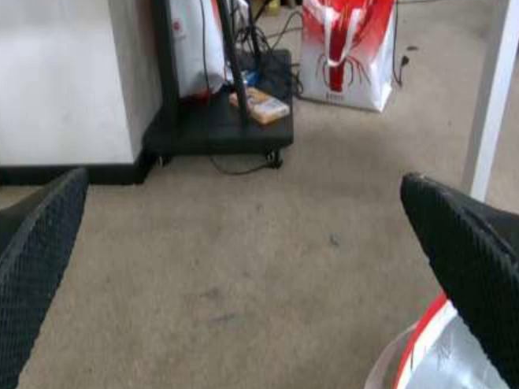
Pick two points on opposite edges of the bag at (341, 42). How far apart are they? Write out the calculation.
Real span ≈ 27.6 cm
Opposite edges: (302, 40), (393, 45)
Apparent span = √((393 − 302)² + (45 − 40)²) = 91 px
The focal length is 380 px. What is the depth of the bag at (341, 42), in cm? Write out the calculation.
Depth = focal length × real span / apparent span = 380 × 27.6 / 91 = 115.3 cm
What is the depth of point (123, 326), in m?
0.671
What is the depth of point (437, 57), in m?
1.523
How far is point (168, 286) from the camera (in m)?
0.733
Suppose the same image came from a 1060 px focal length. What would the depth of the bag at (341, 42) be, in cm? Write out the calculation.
Depth = focal length × real span / apparent span = 1060 × 27.6 / 91 = 321.5 cm
